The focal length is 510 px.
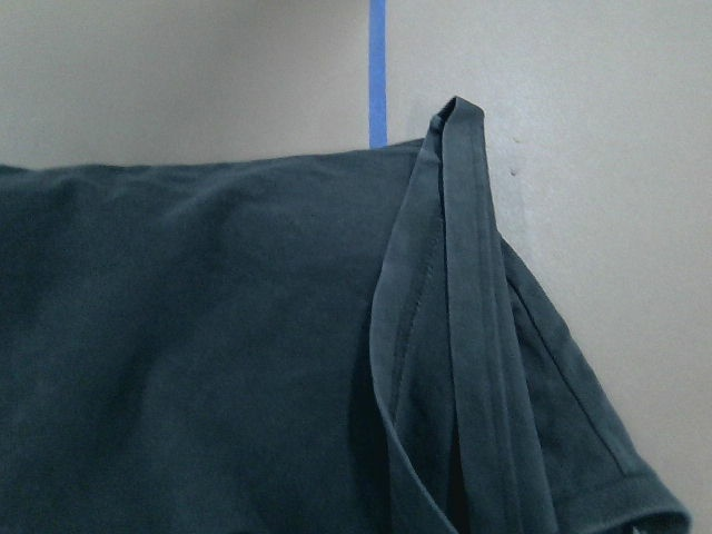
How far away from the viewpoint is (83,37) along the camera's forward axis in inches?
12.35

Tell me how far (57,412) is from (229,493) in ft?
0.261

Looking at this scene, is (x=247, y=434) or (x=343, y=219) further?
(x=343, y=219)

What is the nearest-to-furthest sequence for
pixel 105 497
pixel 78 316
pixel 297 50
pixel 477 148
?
pixel 105 497, pixel 78 316, pixel 477 148, pixel 297 50

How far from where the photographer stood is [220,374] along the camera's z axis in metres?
0.228

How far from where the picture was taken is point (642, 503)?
0.201 meters

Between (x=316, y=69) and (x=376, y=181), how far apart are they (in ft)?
0.292

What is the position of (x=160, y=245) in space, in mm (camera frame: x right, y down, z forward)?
(-92, -9, 239)

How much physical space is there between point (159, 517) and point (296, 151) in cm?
18.8

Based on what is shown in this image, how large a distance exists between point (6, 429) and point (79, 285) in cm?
6.6

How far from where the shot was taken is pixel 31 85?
0.988 ft

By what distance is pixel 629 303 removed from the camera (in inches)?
10.11

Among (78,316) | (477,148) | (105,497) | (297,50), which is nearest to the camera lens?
(105,497)

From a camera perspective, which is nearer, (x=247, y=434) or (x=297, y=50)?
(x=247, y=434)

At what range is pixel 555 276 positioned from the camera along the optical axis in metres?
0.261

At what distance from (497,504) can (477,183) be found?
14.8cm

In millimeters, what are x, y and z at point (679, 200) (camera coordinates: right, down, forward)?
(174, -35, 277)

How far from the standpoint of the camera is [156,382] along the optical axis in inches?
8.86

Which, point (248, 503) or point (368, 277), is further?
point (368, 277)

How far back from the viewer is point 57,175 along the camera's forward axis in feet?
0.836

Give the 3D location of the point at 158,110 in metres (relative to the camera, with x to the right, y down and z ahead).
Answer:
(-0.114, -0.089, 0.295)

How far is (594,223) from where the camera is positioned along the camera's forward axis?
27.2 cm

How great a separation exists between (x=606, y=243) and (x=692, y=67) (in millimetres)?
136
